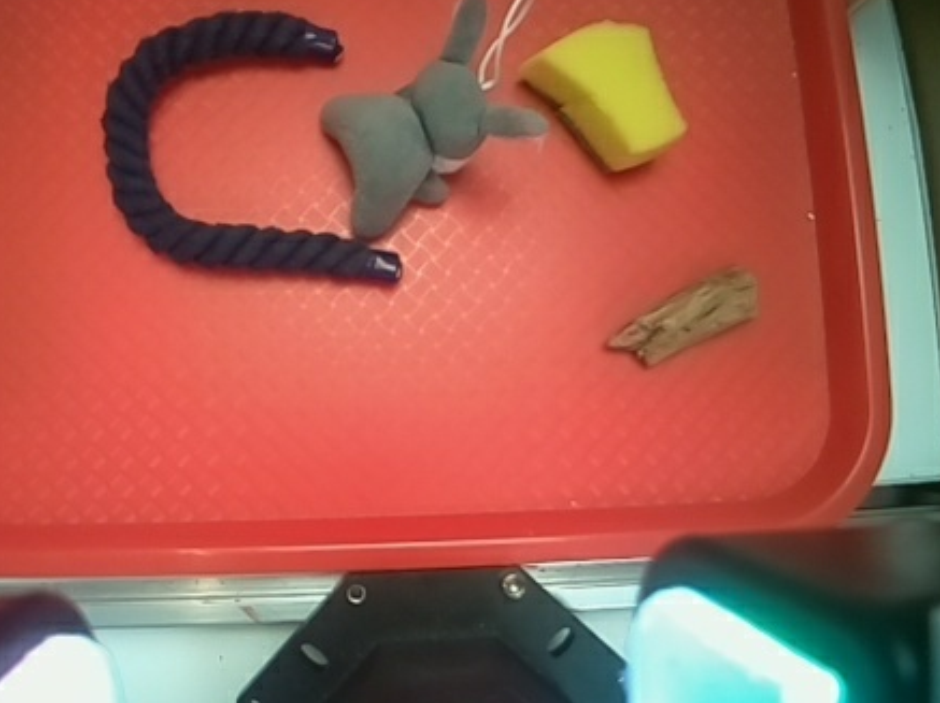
Is the yellow sponge at pixel (605, 95) small enough across to fit a 19 millimetres opening? Write 1 for yes and 0 for no.
Answer:
0
Find the distance between the yellow sponge at pixel (605, 95) and the grey plush mouse at pixel (411, 134). Reply in plain English.
Answer:
Best guess: 77 millimetres.
Sanity check: how long is the yellow sponge at pixel (605, 95) really? Reply in plain English.
Answer:
close to 58 millimetres
Okay, and how long is the chip at pixel (685, 319)? Reply in plain English.
Answer:
Around 60 millimetres, longest side.
depth of the chip at pixel (685, 319)
Reply in plain English.
Answer:
It's roughly 277 millimetres from the lens.
Let me know the depth of the yellow sponge at pixel (605, 95). Reply in plain English.
Answer:
The depth is 267 millimetres.
